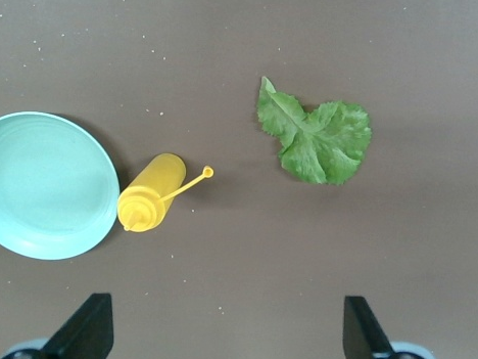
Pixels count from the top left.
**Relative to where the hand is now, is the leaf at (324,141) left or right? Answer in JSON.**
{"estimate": "right"}

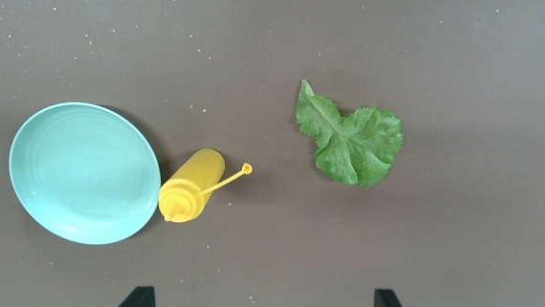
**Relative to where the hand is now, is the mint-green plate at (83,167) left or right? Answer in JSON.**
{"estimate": "left"}

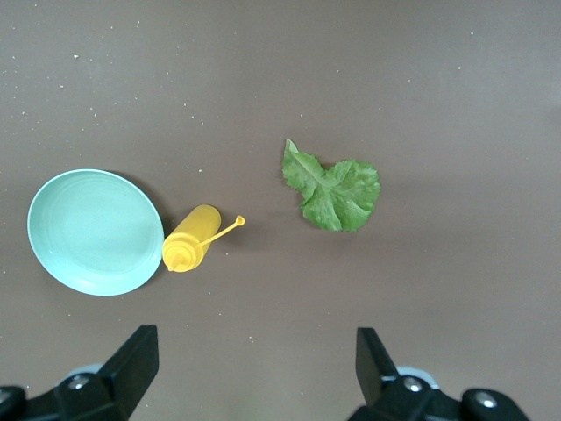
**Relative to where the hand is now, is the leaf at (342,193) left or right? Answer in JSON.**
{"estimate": "right"}

